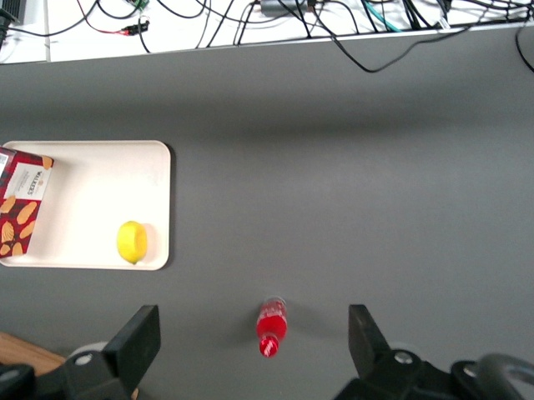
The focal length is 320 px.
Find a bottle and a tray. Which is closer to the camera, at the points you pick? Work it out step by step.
Bottle: pixel (271, 325), depth ≈ 52.7 cm
Tray: pixel (106, 183), depth ≈ 67.7 cm
Comparison: 52.7 < 67.7
Answer: bottle
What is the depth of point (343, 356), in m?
0.634
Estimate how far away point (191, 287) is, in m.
0.657
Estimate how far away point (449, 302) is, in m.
0.627
